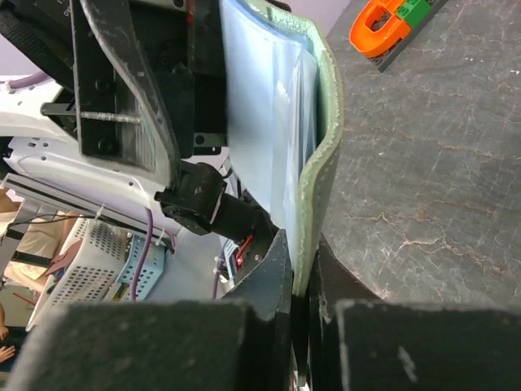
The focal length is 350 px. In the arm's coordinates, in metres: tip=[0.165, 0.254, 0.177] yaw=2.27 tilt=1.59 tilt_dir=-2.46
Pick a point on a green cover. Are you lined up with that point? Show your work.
Green cover: pixel (318, 174)
Going straight down, the gripper lands at: (487, 331)
Offset right in the image ≈ 0.047 m (measured in the arm's xy plane; from this camera angle, the point appears left of the landing spot)
Offset up in the image ≈ -0.023 m (measured in the arm's xy plane; from this camera angle, the point appears above the landing spot)
Image right, in the arm's axes = (cos(yaw), sin(yaw)) = (cos(2.27), sin(2.27)) = (-0.644, 0.765)
Image up, in the arm's axes = (-sin(yaw), cos(yaw)) = (-0.765, -0.644)
Move = offset right · image right + offset up · image up = 0.047 · (-0.644, 0.765) + (-0.023) · (-0.765, -0.644) = (-0.013, 0.051) m
Target = tip + move = (0.165, 0.254) + (-0.013, 0.051) = (0.152, 0.305) m
Distance to move = √((-0.013)² + 0.051²) = 0.053 m
Lined up (within 0.02 m)? 0.053 ≥ 0.02, so no
